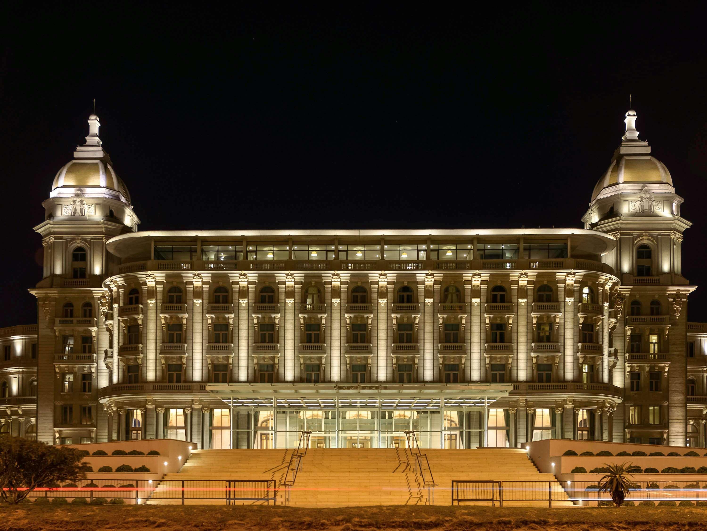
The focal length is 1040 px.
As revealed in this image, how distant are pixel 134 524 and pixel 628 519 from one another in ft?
64.4

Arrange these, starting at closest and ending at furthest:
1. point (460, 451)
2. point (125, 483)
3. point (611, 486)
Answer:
1. point (611, 486)
2. point (125, 483)
3. point (460, 451)

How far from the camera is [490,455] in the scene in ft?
236

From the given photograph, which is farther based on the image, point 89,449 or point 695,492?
point 89,449

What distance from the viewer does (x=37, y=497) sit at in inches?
2014

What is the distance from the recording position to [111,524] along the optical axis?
4094 cm

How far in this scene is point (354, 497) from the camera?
191ft

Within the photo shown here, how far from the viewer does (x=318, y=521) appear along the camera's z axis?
41.0 metres

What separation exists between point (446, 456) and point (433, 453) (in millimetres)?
1165

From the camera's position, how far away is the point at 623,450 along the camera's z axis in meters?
70.2

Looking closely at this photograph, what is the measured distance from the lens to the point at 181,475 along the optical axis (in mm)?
66562

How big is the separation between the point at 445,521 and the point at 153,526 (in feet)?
37.7

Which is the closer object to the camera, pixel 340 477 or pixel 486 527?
pixel 486 527

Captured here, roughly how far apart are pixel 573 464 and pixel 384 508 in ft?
79.3

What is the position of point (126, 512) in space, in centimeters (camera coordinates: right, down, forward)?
(-938, 1019, 4288)

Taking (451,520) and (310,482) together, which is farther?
(310,482)

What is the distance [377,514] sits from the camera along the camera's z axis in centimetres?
4191

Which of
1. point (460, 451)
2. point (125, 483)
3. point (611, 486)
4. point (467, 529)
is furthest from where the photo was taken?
point (460, 451)

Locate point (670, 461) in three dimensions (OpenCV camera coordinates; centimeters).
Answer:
(2014, 1241, 6594)

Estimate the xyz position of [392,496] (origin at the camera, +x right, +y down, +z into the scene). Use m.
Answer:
(2.20, 12.96, 58.28)

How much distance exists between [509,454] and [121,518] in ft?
122

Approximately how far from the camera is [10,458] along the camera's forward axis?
47875 millimetres

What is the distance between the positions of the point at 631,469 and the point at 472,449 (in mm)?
14875
